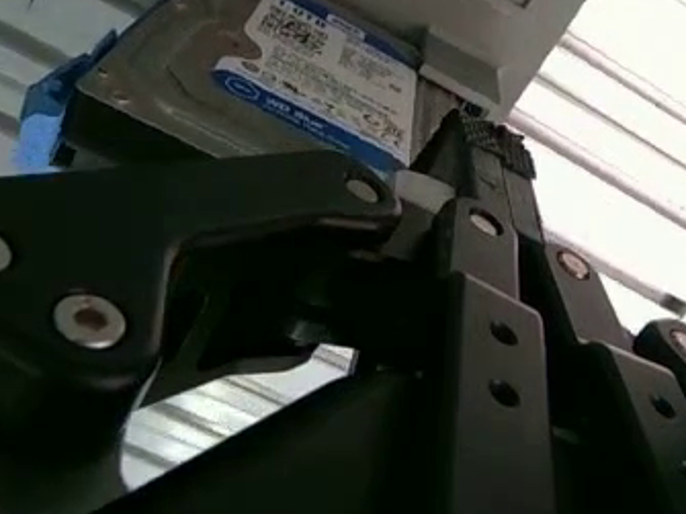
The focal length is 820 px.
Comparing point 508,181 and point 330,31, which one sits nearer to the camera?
point 508,181

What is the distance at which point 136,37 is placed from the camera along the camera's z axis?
0.210 metres

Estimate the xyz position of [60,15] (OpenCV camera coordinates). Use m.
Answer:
(-0.114, -0.099, 0.337)

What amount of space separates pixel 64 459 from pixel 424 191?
77mm

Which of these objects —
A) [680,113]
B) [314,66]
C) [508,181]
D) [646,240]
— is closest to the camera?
[508,181]

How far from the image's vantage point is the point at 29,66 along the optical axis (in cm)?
35.1

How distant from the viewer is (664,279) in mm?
374

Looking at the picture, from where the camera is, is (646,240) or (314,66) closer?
(314,66)

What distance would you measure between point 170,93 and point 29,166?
0.036 metres

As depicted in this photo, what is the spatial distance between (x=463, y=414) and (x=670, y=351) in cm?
4.8

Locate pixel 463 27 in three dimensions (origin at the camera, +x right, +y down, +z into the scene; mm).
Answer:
(47, -89, 310)

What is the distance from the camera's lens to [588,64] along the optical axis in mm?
322

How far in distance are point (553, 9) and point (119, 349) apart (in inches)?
10.68

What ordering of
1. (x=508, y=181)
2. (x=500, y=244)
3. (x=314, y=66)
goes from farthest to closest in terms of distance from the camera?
(x=314, y=66), (x=508, y=181), (x=500, y=244)

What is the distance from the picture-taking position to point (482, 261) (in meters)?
0.111

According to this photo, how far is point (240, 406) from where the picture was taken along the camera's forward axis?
1.472 ft

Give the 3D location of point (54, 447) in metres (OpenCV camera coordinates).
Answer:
(-0.025, 0.016, 0.074)

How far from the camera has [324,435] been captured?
0.266 ft

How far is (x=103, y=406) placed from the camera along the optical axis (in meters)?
0.072

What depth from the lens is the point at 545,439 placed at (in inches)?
3.14

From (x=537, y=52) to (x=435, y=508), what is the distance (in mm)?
276

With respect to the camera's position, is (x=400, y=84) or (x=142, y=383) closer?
(x=142, y=383)
